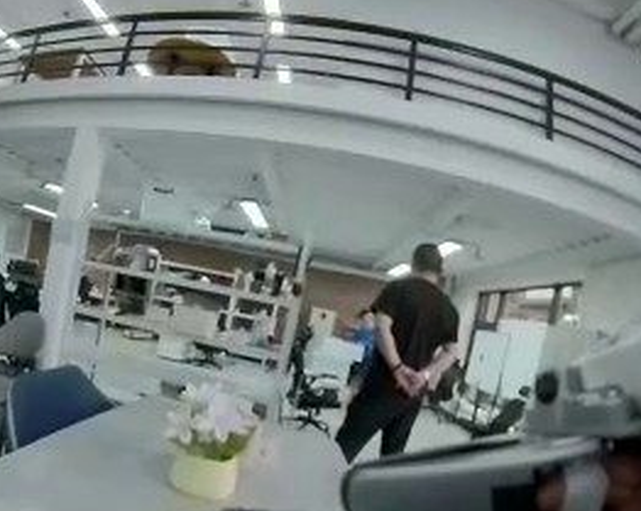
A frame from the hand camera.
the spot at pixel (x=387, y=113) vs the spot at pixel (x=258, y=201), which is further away the spot at pixel (x=258, y=201)
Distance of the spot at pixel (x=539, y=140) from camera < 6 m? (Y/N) Y
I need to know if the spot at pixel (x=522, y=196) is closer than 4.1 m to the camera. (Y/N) Y
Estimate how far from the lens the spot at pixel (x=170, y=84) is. 2.83 m
